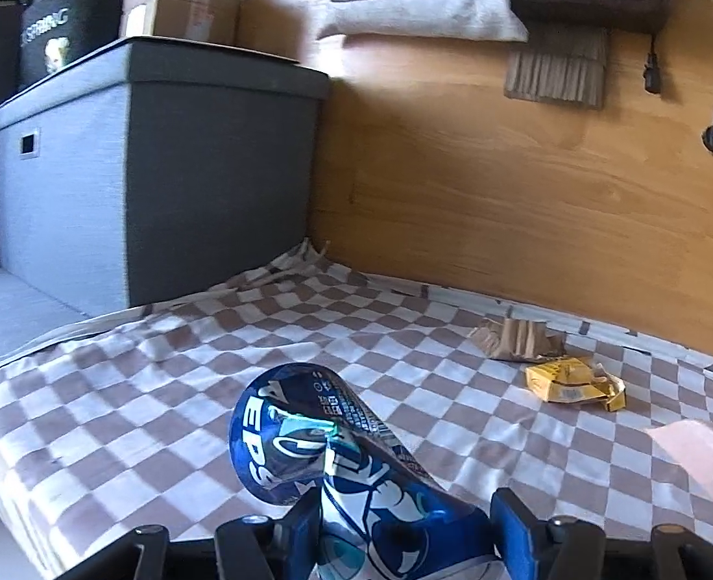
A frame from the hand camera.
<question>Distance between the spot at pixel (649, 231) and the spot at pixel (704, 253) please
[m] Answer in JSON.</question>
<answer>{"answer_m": 0.081}</answer>
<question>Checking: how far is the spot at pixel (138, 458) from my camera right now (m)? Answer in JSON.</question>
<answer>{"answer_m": 0.321}</answer>
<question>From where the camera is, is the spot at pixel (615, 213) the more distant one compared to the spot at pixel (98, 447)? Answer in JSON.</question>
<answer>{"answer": true}</answer>
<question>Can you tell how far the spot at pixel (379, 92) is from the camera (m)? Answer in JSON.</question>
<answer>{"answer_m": 0.721}</answer>
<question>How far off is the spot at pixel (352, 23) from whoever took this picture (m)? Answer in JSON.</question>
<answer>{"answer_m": 0.647}</answer>
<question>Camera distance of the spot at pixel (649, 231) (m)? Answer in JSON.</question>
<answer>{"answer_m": 0.548}</answer>
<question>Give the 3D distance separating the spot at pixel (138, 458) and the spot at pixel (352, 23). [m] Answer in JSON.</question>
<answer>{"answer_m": 0.631}</answer>
